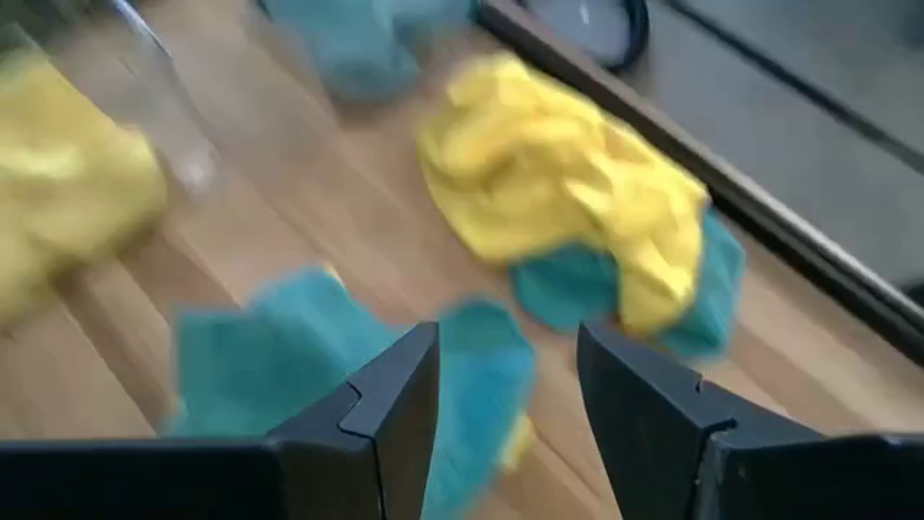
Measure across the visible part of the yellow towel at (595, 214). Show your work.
True span ~ 22.8 cm
Edge pixels: (432, 118), (696, 273)
Span in the image = sqrt((696 - 432)**2 + (273 - 118)**2) = 306 px
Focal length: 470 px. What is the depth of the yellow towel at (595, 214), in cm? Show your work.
Distance = focal length * true span / span in the image = 470 * 22.8 / 306 = 35.0 cm
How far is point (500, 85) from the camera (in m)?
0.353
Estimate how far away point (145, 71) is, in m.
0.415
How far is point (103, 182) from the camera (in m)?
0.326
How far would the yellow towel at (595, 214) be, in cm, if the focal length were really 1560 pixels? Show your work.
Distance = focal length * true span / span in the image = 1560 * 22.8 / 306 = 116.2 cm
